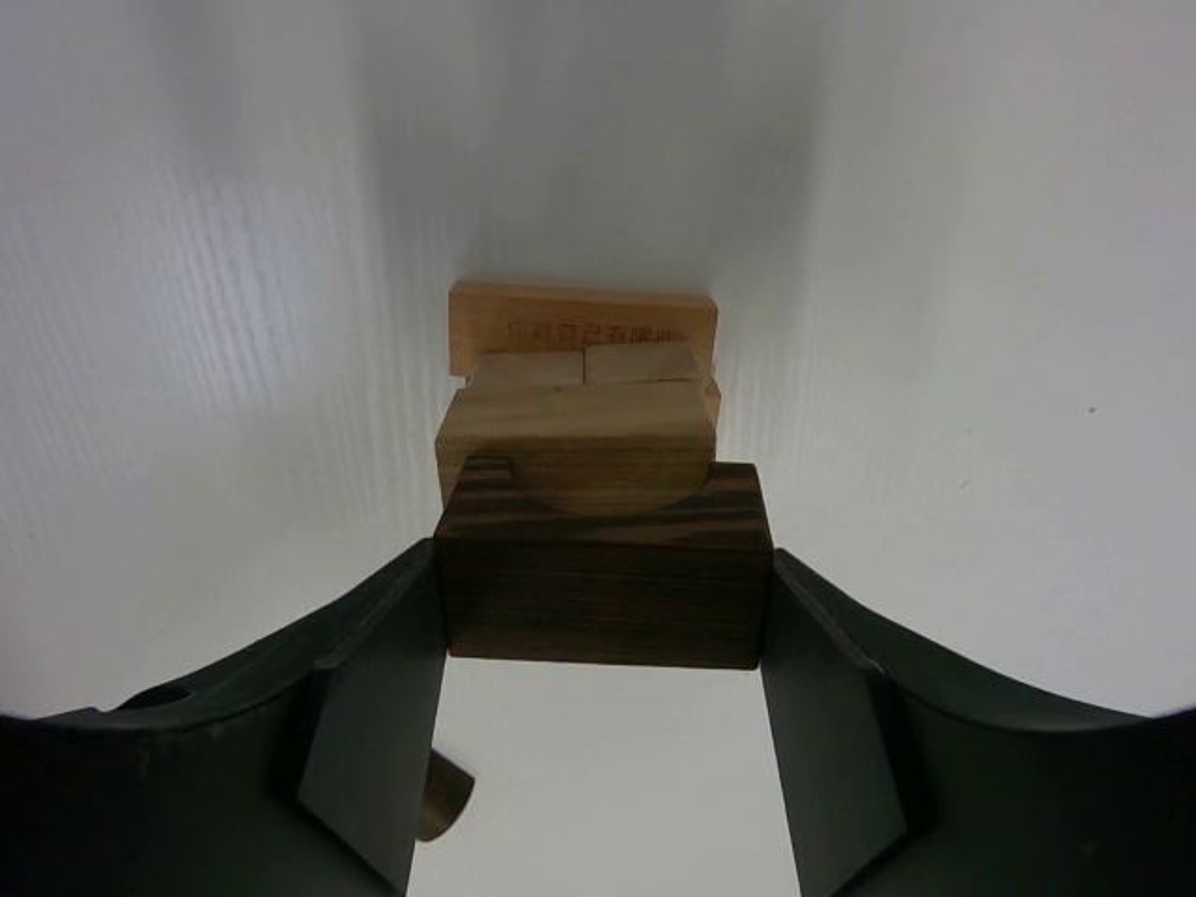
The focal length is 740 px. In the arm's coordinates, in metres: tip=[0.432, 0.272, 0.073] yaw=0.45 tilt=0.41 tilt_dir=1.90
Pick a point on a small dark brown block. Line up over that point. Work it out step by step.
Small dark brown block: pixel (542, 583)
Going straight down, the gripper lands at: (597, 564)
Offset right in the picture ≈ -0.011 m
Offset up in the picture ≈ 0.007 m (as if seen from straight overhead; perspective puts the point's pixel below the landing spot)
Picture right, in the arm's axes = (cos(yaw), sin(yaw)) = (cos(0.45), sin(0.45)) = (0.900, 0.435)
Picture up, in the arm's axes = (-sin(yaw), cos(yaw)) = (-0.435, 0.900)
Move = offset right × picture right + offset up × picture up = -0.011 × (0.900, 0.435) + 0.007 × (-0.435, 0.900) = (-0.013, 0.002) m
New position = tip + move = (0.432, 0.272) + (-0.013, 0.002) = (0.419, 0.274) m
Length of the move = √((-0.013)² + 0.002²) = 0.013 m
Lined up before the move (within 0.02 m)? 0.013 < 0.02, so yes
